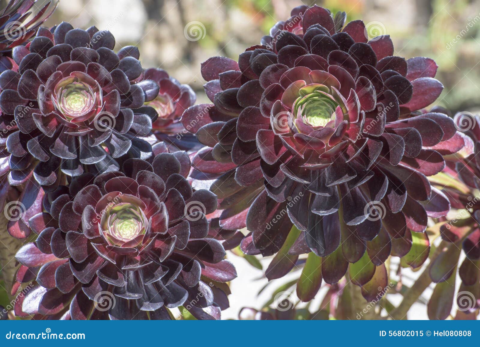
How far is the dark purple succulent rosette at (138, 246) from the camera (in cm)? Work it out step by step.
Opposite edges: (18, 273), (236, 273)
Physical span: about 16.7 cm
Apparent span = 236 - 18 = 218 px
Focal length: about 1380 px
Depth = focal length * physical span / apparent span = 1380 * 16.7 / 218 = 105.7 cm
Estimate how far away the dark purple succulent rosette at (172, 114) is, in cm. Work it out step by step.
Opposite edges: (164, 71), (174, 151)
Physical span: about 6.9 cm
Apparent span = sqrt((174 - 164)^2 + (151 - 71)^2) = 81 px
Depth = focal length * physical span / apparent span = 1380 * 6.9 / 81 = 117.6 cm
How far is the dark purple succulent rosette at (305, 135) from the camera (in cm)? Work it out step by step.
Opposite edges: (303, 5), (305, 302)
Physical span: about 22.7 cm
Apparent span = sqrt((305 - 303)^2 + (302 - 5)^2) = 297 px
Depth = focal length * physical span / apparent span = 1380 * 22.7 / 297 = 105.5 cm
